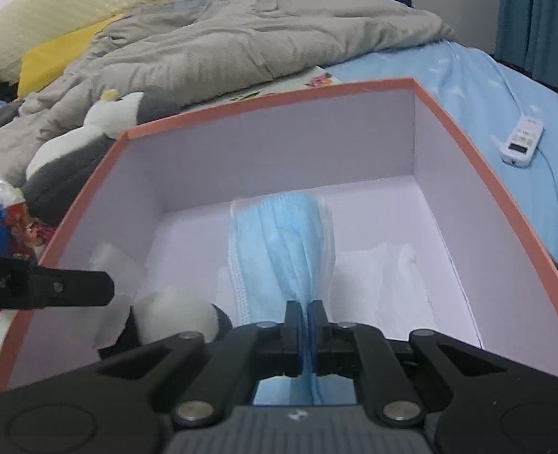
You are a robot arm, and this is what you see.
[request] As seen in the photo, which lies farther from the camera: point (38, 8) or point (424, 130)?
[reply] Point (38, 8).
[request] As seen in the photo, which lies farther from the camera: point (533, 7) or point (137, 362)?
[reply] Point (533, 7).
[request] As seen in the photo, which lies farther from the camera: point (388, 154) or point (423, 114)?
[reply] Point (388, 154).
